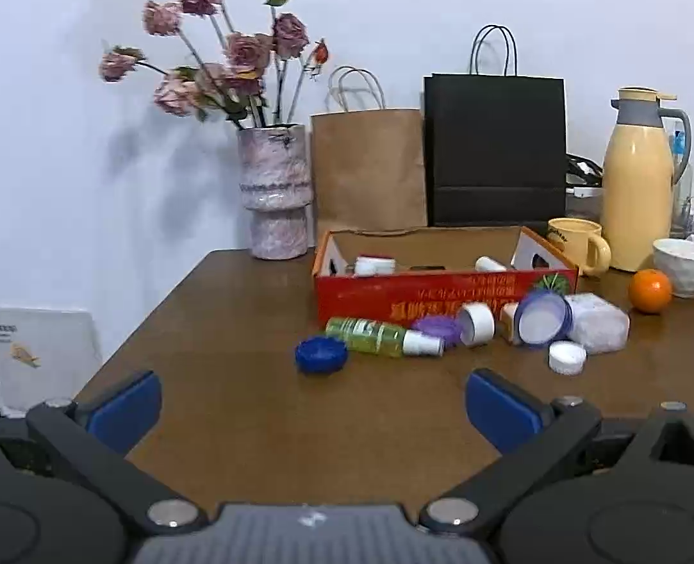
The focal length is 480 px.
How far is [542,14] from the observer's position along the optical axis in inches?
31.91

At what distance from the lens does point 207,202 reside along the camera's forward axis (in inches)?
37.75

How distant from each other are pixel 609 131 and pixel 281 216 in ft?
2.359

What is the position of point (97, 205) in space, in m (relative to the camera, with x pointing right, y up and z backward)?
(-0.561, 0.168, -0.962)

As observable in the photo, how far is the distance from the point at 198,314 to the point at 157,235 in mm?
425

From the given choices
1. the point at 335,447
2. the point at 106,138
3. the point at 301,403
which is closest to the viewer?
the point at 335,447

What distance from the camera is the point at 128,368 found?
1.613 feet

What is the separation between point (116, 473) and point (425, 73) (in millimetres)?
928

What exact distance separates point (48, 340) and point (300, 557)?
128.5cm

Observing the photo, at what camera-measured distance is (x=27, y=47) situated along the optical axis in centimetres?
83.3

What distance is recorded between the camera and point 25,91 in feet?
2.852

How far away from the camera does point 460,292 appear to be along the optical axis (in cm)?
56.2

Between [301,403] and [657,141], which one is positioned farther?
[657,141]

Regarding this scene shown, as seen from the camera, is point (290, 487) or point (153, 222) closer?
point (290, 487)

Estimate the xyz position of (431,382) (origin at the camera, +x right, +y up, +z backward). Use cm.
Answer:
(8.4, -9.9, -46.2)

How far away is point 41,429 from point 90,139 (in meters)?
1.033

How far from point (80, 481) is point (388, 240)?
2.393 ft

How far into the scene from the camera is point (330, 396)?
1.466 ft

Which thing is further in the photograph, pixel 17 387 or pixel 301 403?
pixel 17 387

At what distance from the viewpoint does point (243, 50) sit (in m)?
0.656

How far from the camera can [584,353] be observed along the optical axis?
1.499 ft

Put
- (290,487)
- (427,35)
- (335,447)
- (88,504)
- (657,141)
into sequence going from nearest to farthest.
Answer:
(88,504) < (290,487) < (335,447) < (657,141) < (427,35)

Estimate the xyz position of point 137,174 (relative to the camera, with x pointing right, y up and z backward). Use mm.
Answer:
(-449, 228, -940)
